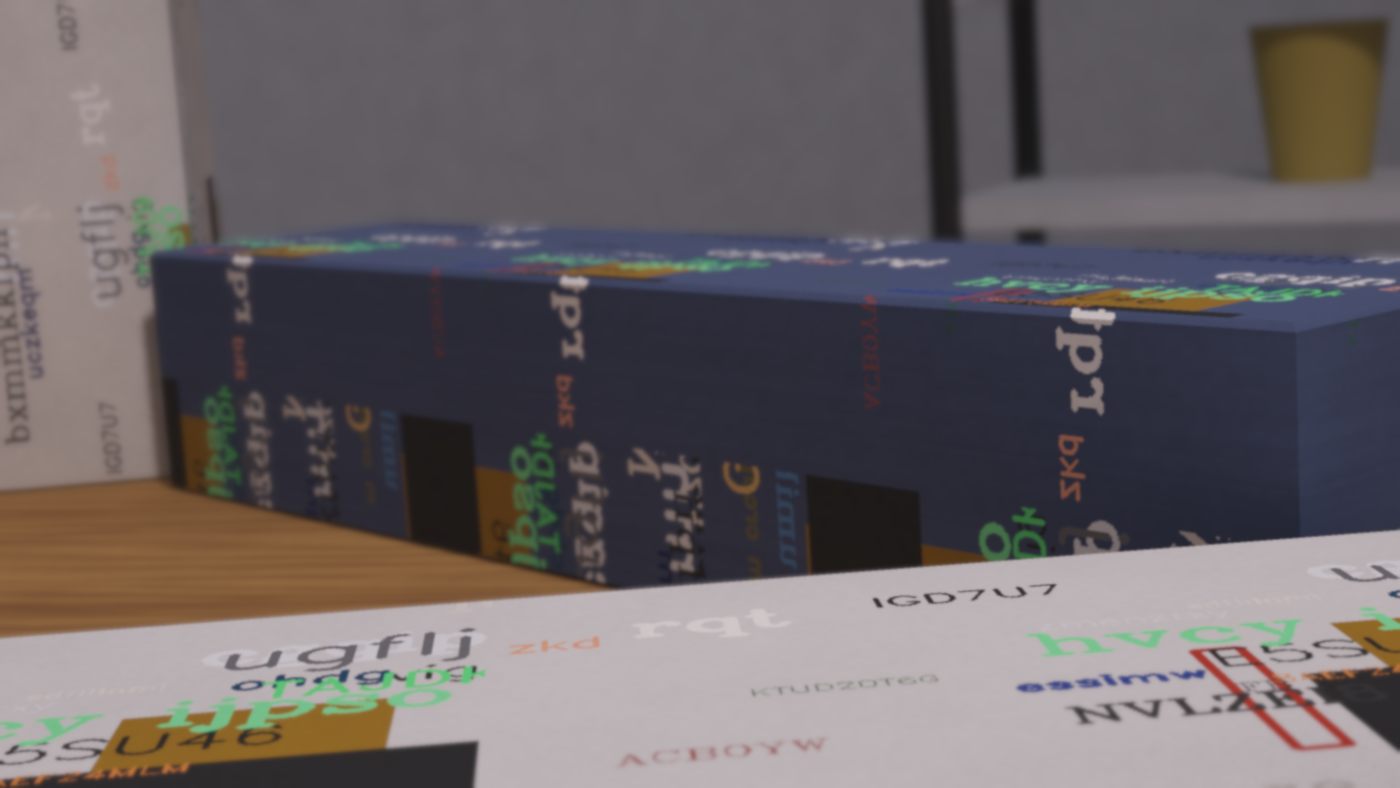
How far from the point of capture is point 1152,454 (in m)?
0.208

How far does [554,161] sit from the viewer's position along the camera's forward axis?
3.569 m

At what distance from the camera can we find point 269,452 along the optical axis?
332 mm

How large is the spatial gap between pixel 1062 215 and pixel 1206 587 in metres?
1.222

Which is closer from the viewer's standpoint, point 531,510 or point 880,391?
point 880,391

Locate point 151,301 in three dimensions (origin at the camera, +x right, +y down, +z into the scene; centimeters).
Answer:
(-8.9, -1.5, 36.1)

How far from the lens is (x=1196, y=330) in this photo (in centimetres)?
20.2

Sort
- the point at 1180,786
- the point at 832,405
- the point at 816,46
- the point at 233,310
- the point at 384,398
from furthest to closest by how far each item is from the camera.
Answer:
the point at 816,46 → the point at 233,310 → the point at 384,398 → the point at 832,405 → the point at 1180,786

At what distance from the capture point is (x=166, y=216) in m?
0.360

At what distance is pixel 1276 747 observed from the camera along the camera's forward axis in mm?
137

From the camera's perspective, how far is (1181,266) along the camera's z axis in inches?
9.51

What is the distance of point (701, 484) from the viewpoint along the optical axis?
0.257m

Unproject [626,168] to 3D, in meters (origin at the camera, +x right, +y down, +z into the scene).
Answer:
(-0.119, -0.364, 3.612)

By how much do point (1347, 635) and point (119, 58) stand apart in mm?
249

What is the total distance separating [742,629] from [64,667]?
5.3 cm

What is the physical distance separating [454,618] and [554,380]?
0.096m

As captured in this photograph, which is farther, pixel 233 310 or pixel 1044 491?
pixel 233 310

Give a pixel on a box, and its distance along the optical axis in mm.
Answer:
(778, 396), 245 mm
